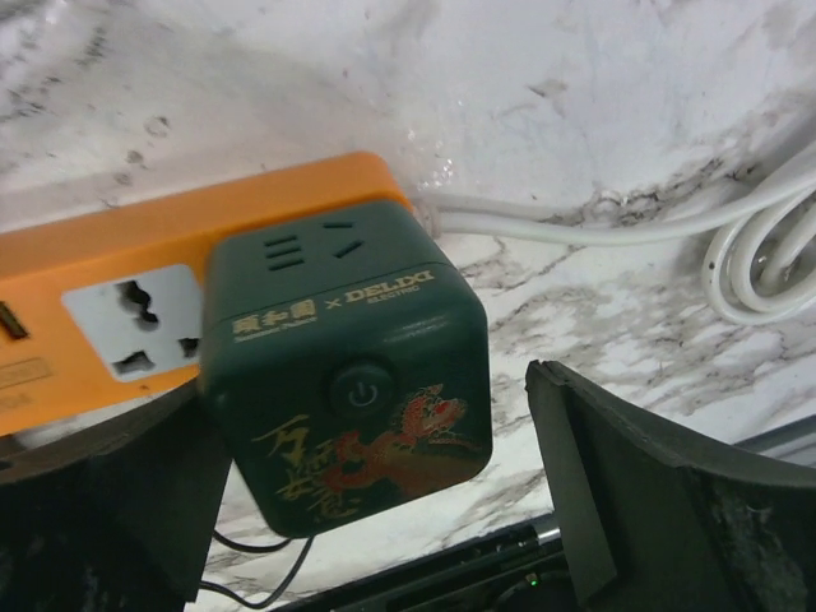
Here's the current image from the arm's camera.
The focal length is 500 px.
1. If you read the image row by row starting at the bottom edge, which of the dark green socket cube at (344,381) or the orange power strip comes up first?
the dark green socket cube
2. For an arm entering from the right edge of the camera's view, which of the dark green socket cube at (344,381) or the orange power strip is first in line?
the dark green socket cube
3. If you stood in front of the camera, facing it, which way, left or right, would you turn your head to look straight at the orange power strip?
right
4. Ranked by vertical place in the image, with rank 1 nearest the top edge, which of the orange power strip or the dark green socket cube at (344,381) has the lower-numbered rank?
the orange power strip
